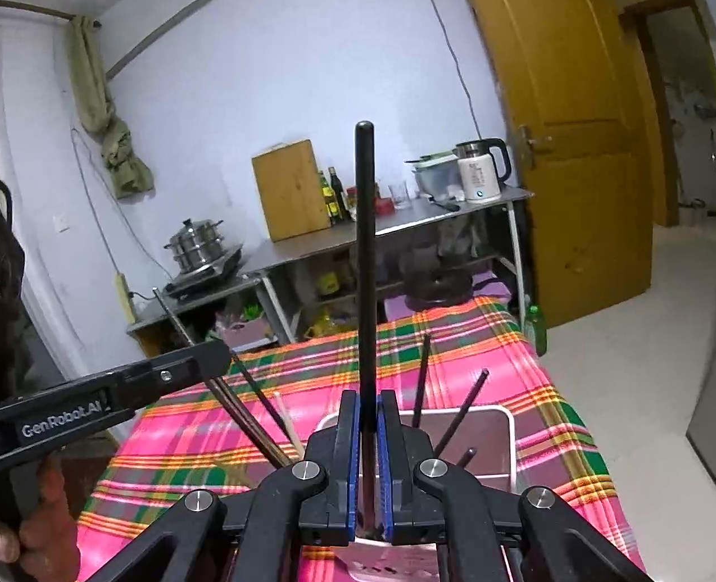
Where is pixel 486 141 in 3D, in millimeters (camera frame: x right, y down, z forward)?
(472, -559, 1139)

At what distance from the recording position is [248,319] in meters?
1.375

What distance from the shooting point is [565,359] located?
131.8 cm

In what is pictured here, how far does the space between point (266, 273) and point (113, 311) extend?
751 millimetres

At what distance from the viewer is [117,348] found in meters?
1.259

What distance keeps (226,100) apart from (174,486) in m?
1.669

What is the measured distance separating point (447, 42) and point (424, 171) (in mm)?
726

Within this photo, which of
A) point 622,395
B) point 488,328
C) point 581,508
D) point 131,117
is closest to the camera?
point 581,508

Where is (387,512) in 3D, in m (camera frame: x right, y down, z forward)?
(0.007, 0.050, 0.067)

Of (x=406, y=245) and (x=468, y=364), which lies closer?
(x=468, y=364)

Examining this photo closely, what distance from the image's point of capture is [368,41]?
1356 mm

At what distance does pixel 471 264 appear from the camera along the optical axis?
1.556m

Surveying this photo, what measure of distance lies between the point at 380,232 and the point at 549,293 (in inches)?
34.06

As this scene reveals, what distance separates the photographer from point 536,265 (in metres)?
1.400

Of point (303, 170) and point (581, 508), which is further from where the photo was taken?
point (303, 170)

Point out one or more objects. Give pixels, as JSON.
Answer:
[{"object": "black chopstick", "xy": [365, 252]}]

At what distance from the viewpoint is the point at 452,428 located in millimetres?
195

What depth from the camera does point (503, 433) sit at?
21.5cm
